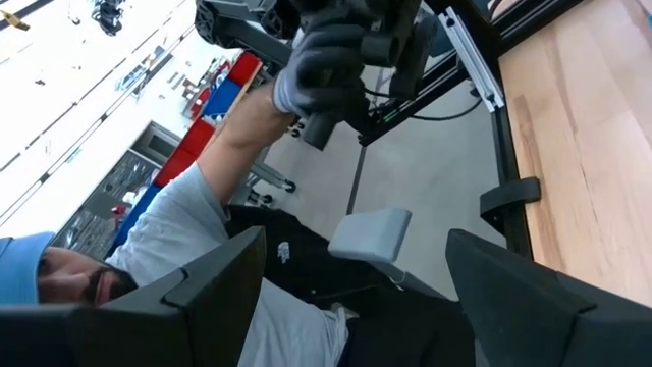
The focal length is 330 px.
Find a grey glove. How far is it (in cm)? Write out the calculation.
Pixel: (318, 85)
Opposite edges: (313, 112), (325, 24)
Size in pixels = sqrt((325 - 313)^2 + (112 - 24)^2) = 89 px
Real size: about 7.5 cm
Depth = focal length * real size / size in pixels = 330 * 7.5 / 89 = 27.8 cm
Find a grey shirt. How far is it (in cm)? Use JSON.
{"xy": [297, 335], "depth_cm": 61.6}
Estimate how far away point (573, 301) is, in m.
0.06
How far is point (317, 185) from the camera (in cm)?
316.0
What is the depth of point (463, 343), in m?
0.50
